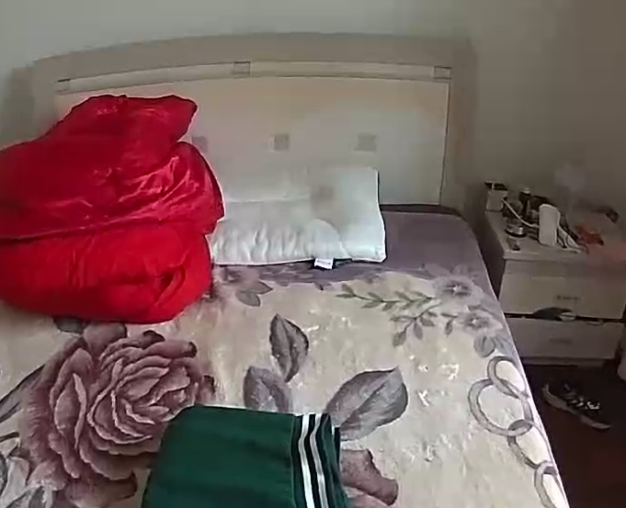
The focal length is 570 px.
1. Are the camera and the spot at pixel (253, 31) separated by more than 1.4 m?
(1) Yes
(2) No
1
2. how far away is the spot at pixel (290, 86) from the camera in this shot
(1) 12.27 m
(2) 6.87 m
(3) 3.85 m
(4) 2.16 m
4
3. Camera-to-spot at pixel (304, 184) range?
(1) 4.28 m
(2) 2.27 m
2
